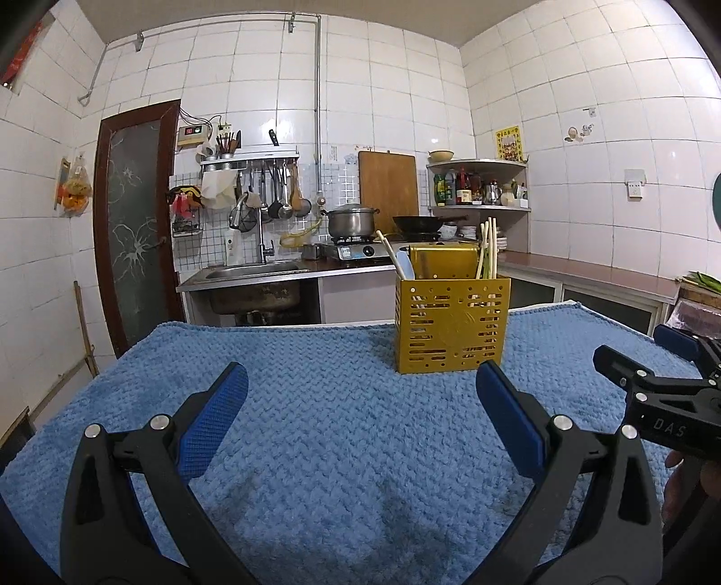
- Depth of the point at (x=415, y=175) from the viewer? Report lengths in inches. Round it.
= 72
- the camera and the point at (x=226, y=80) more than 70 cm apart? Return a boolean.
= True
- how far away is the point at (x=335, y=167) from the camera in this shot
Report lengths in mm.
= 1657
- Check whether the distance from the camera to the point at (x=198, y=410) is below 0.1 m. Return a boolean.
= True
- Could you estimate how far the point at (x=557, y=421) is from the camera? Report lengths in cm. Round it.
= 6
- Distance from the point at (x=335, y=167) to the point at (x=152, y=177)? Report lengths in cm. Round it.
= 120
